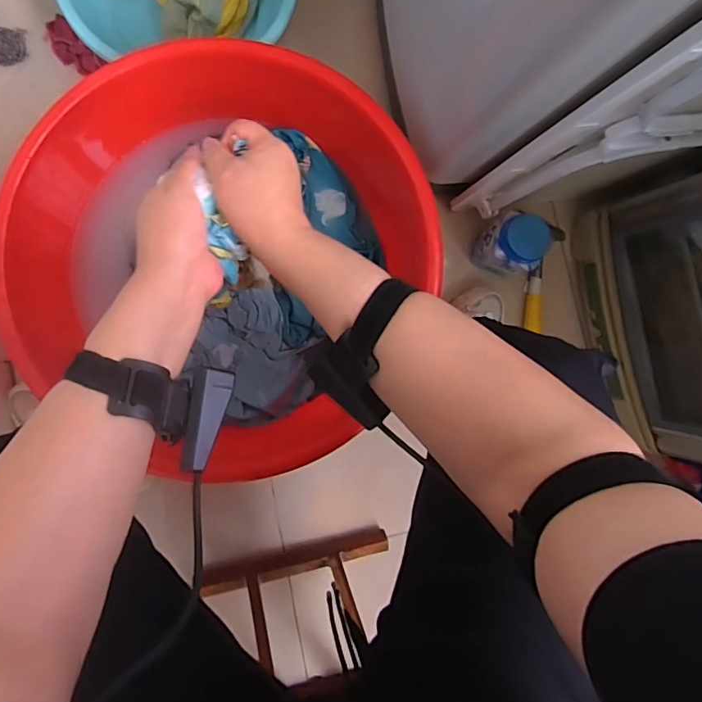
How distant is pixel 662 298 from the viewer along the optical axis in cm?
75.8

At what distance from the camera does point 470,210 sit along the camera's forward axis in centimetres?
80.8

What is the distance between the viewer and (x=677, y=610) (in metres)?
0.27

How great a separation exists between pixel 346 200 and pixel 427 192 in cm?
16.4

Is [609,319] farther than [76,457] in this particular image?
Yes

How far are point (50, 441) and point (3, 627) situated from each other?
0.09 metres

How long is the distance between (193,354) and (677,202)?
722 mm

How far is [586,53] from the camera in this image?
427 millimetres

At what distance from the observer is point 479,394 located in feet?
1.00

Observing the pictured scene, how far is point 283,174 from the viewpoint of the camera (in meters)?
0.35

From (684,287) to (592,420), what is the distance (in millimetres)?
578

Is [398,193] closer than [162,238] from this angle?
No

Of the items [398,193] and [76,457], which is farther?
[398,193]

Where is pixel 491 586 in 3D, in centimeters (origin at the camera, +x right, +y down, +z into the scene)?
(10.1, 17.0, 39.1)

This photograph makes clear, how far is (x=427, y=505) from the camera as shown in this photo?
0.46 m

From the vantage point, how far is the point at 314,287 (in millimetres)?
341

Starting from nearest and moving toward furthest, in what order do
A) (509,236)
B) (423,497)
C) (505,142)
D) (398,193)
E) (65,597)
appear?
1. (65,597)
2. (423,497)
3. (505,142)
4. (398,193)
5. (509,236)

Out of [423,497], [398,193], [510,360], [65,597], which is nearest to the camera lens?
[65,597]

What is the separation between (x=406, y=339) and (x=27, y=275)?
526 mm

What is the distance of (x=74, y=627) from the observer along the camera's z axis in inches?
9.96

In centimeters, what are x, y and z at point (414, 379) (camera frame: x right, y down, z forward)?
(4.0, 1.7, 32.3)

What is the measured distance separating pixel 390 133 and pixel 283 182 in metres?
0.35

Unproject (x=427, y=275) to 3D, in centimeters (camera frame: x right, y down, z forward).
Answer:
(10.3, -10.6, 66.4)
